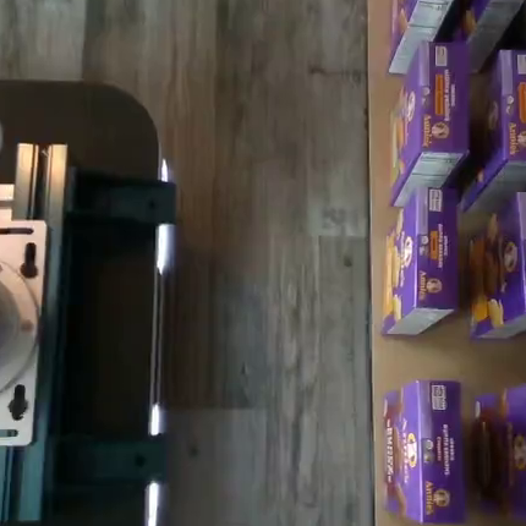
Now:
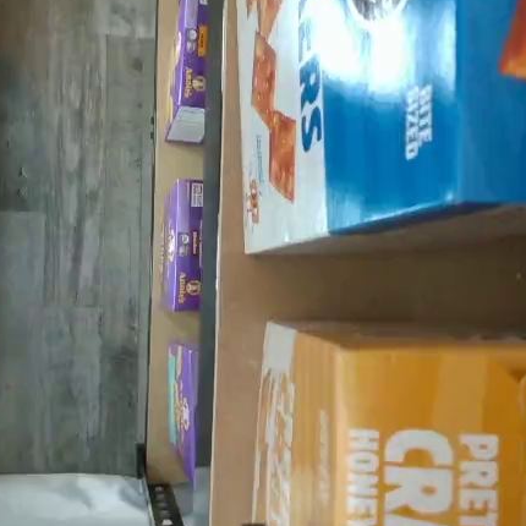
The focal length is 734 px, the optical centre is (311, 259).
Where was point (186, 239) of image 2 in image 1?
[430, 444]
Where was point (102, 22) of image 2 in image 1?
[315, 225]
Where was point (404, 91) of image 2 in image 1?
out of view
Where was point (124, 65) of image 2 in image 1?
[335, 263]
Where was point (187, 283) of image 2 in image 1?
[434, 492]
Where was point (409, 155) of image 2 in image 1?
out of view
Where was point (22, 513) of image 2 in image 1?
out of view
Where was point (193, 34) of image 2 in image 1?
[425, 240]
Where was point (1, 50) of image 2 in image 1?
[226, 258]
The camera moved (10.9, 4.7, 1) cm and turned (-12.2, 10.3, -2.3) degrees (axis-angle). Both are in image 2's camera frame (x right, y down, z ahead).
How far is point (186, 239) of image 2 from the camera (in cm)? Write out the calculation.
Same point in image 1: (430, 444)
Lens distortion: small
Without the rotation = (430, 444) rotated by (12.2, -10.3, 2.3) degrees = (291, 284)
Parallax in x = 291 - 186 = 105 px
Pixels from centre = 291 - 311 = -20 px
Depth = (focal length * move right - pixels from centre * move ahead) / parallax = (734 * 10.9 - (-20) * 1) / 105 = (8000.6 - (-20)) / 105 = 8020.6 / 105 = 76.4 cm
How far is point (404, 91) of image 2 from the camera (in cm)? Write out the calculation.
Same point in image 1: out of view, so can't triangulate
Depth ≈ 14.6 cm
